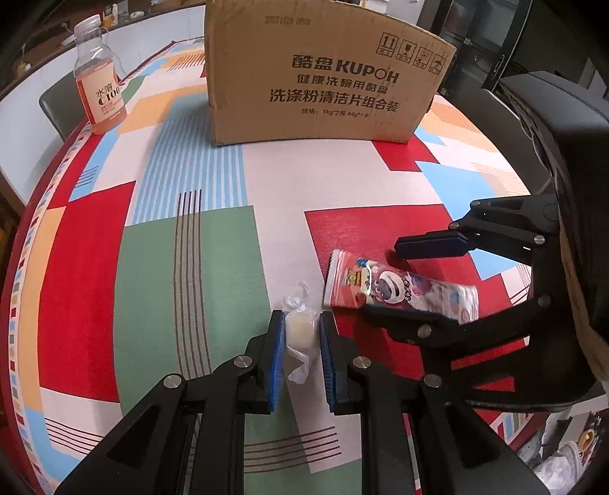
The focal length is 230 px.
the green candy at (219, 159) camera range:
Not visible
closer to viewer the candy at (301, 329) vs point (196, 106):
The candy at (301, 329)
